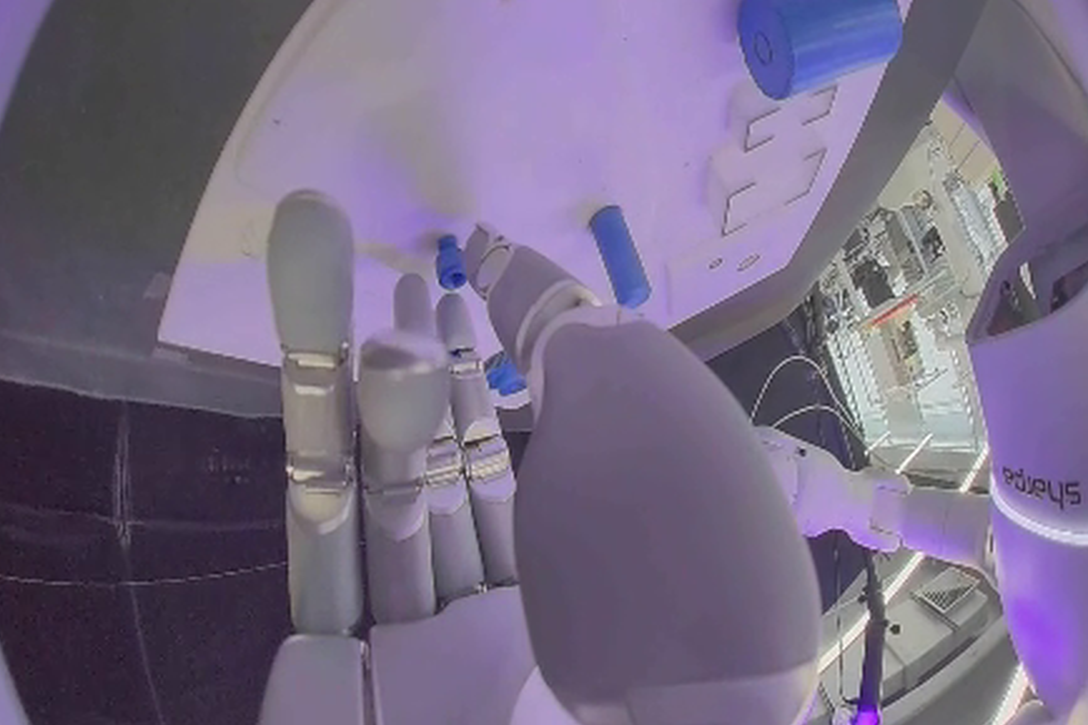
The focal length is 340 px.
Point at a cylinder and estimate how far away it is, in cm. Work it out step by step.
Position in the image: (607, 227)
Opposite edges: (603, 210), (637, 304)
Apparent size = √((637 - 603)² + (304 - 210)²) = 100 px
True size ≈ 4.1 cm
Depth = focal length × true size / apparent size = 340 × 4.1 / 100 = 13.9 cm
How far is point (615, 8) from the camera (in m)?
0.08
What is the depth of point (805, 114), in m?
0.12
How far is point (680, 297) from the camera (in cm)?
30.3
